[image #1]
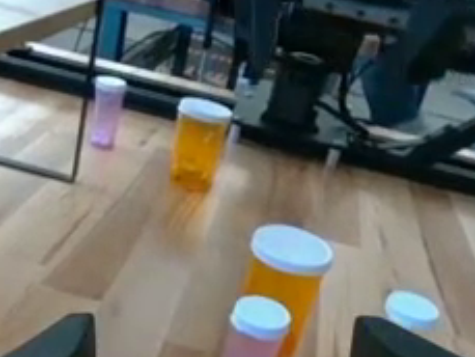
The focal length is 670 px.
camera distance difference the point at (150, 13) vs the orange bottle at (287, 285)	142.2 centimeters
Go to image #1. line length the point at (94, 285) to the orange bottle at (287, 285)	13.2 centimeters
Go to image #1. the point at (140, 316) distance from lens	39.1 centimeters
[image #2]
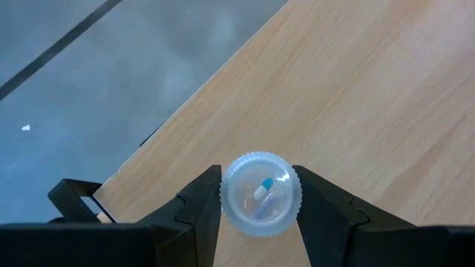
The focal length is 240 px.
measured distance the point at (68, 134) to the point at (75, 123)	5.8 centimeters
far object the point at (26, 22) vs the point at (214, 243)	the point at (26, 22)
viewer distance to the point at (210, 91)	16.2 centimeters
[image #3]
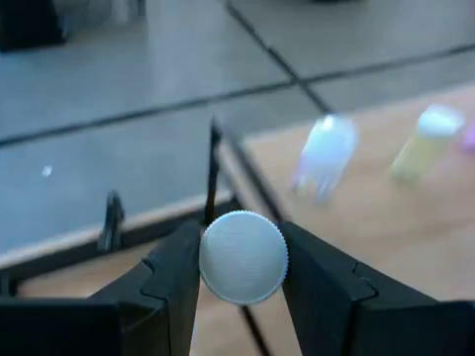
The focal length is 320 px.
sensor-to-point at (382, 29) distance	275.1 centimeters
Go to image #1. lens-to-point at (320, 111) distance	75.0 centimeters
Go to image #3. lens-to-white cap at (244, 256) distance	8.9 centimeters
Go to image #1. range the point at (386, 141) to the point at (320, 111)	7.9 centimeters
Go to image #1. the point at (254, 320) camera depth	30.4 centimeters
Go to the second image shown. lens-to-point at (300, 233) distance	13.7 centimeters
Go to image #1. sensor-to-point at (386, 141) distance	74.8 centimeters
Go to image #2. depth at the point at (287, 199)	9.4 centimeters
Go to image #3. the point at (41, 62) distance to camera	197.7 centimeters
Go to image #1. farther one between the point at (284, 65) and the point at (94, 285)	the point at (284, 65)
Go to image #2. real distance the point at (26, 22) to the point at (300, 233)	174.9 centimeters
